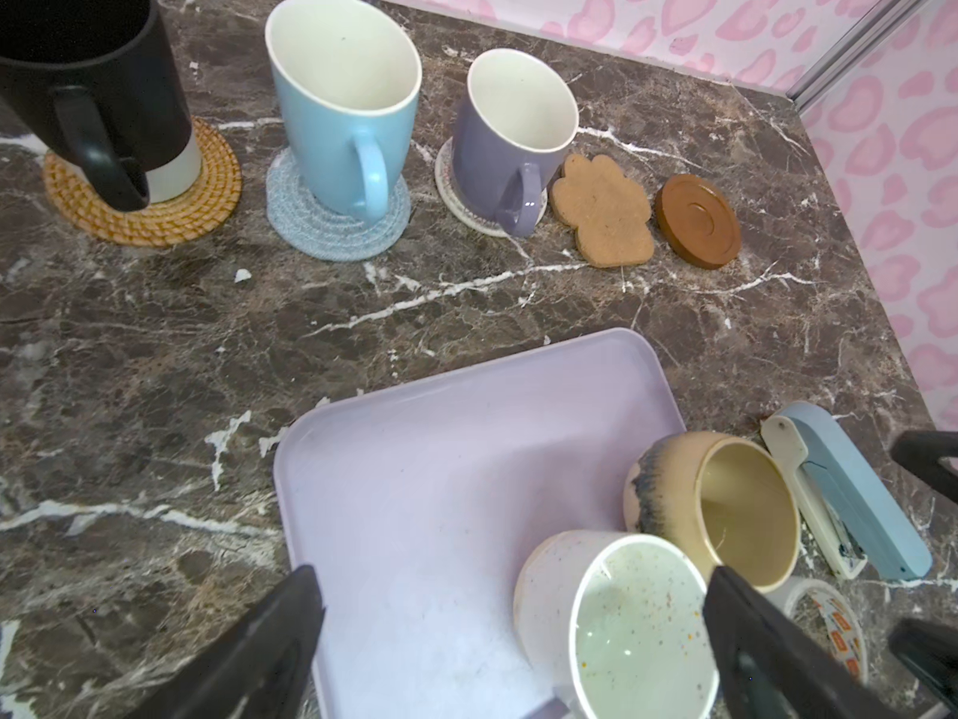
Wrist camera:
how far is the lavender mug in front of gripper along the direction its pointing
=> roughly 13.0 inches
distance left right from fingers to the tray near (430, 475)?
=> 2.0 inches left
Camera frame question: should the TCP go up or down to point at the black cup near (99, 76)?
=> up
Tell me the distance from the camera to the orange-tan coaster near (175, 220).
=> roughly 10.6 inches
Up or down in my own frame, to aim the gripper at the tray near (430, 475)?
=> down
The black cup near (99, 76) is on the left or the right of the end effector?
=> left
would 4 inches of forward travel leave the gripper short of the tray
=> yes
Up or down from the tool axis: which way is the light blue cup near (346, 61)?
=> up
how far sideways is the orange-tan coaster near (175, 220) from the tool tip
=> 8.7 inches left
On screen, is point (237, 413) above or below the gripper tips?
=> above
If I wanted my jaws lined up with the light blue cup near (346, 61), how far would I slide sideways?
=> 4.0 inches left
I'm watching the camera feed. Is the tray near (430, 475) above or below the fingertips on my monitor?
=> above
